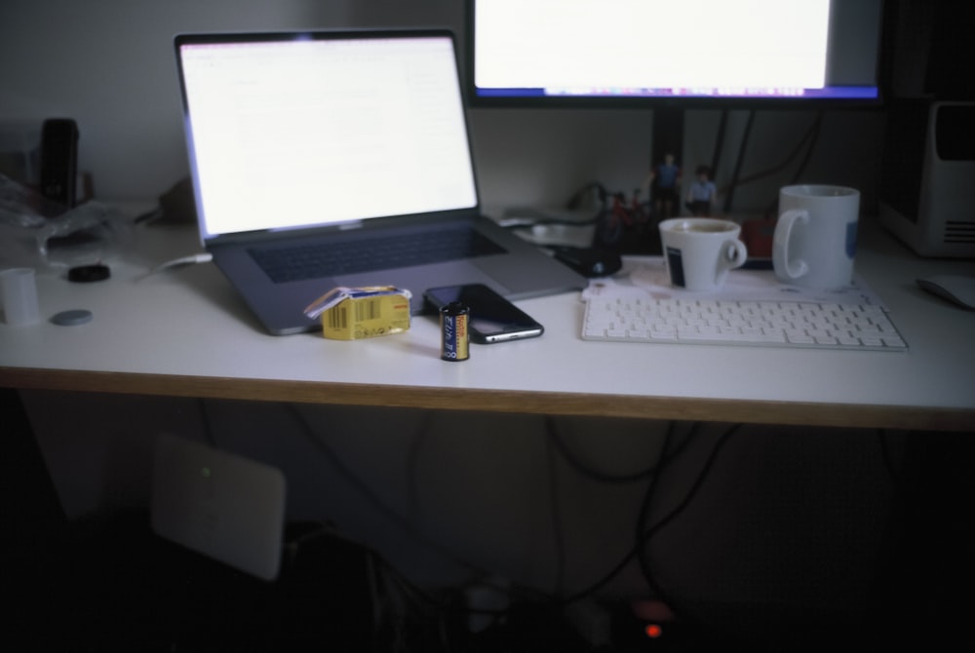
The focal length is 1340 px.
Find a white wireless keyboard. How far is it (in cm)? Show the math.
Position in the image: (740, 323)
Opposite edges: (585, 317), (895, 328)
Apparent span = √((895 − 585)² + (328 − 317)²) = 310 px
Physical span ≈ 27.1 cm
Distance = focal length × physical span ÷ apparent span = 1340 × 27.1 ÷ 310 = 117.1 cm
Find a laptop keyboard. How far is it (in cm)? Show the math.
Position in the image: (370, 254)
Opposite edges: (257, 264), (503, 249)
Apparent span = √((503 − 257)² + (264 − 249)²) = 246 px
Physical span ≈ 24.4 cm
Distance = focal length × physical span ÷ apparent span = 1340 × 24.4 ÷ 246 = 132.9 cm
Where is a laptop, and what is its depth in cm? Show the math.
Position in the image: (341, 170)
Opposite edges: (180, 79), (575, 289)
Apparent span = √((575 − 180)² + (289 − 79)²) = 447 px
Physical span ≈ 45.6 cm
Distance = focal length × physical span ÷ apparent span = 1340 × 45.6 ÷ 447 = 136.7 cm
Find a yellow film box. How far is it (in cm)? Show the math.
Position in the image: (362, 312)
Opposite edges: (305, 314), (409, 309)
Apparent span = √((409 − 305)² + (314 − 309)²) = 104 px
Physical span ≈ 9.0 cm
Distance = focal length × physical span ÷ apparent span = 1340 × 9.0 ÷ 104 = 116.0 cm
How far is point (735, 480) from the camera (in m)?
1.666
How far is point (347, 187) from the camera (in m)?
1.394
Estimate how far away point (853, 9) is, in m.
1.350
